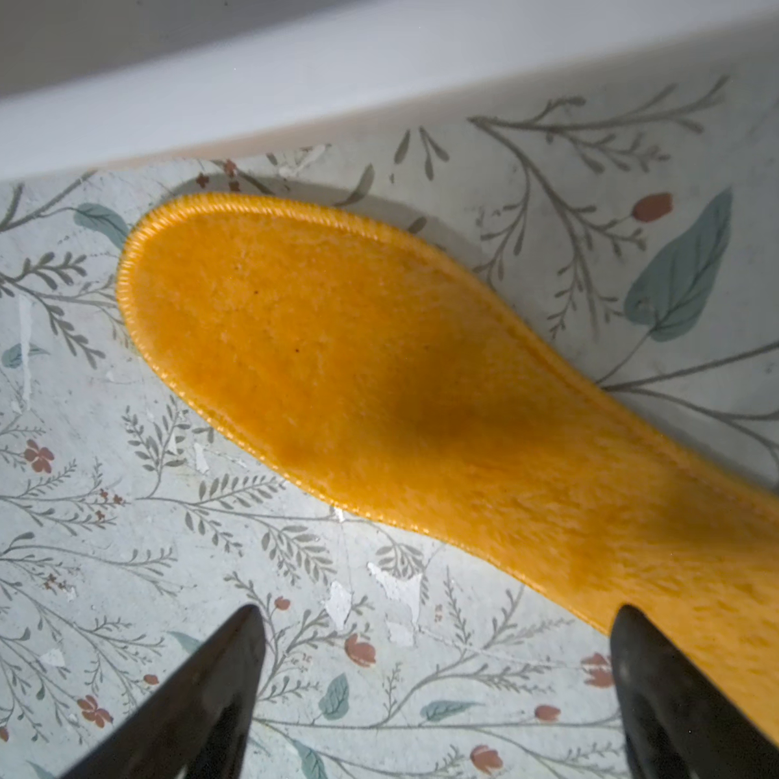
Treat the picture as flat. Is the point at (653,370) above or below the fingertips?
above
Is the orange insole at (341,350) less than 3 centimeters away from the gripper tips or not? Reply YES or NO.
NO
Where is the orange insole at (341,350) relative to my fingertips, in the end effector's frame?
left by 2.9 centimeters, then up by 4.1 centimeters, then forward by 5.1 centimeters
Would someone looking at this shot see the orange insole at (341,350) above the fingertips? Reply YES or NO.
YES
